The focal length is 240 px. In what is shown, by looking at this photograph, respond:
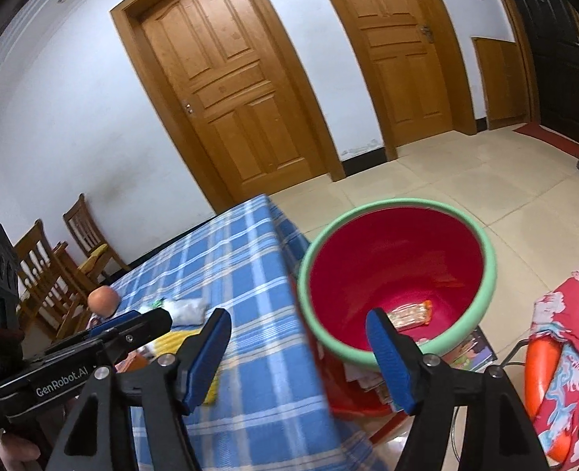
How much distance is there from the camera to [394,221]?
1.162 feet

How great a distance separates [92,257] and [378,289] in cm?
205.0

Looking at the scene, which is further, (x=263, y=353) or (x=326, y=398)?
(x=263, y=353)

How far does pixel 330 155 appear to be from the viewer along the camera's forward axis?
1.615 m

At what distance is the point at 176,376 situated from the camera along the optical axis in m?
0.067

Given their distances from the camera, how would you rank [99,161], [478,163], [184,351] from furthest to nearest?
1. [99,161]
2. [478,163]
3. [184,351]

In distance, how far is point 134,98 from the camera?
1.218m

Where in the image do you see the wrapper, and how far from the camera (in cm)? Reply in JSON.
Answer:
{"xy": [410, 313], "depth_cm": 42.1}

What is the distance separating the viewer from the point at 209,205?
174.0 cm

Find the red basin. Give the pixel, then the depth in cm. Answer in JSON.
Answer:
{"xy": [491, 259], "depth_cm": 18.3}

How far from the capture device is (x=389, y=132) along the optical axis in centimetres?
155.2

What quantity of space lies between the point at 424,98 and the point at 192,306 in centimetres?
219.7

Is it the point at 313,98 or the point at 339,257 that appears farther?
the point at 313,98

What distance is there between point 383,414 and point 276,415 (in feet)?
1.024

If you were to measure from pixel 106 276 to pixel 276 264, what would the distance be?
2.316 meters

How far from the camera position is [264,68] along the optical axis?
1430 mm

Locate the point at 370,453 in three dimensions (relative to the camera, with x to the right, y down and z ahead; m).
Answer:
(0.111, 0.301, 0.223)

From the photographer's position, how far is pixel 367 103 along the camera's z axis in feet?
4.702

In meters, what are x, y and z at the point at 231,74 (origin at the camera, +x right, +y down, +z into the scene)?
(-0.420, -1.158, 1.438)
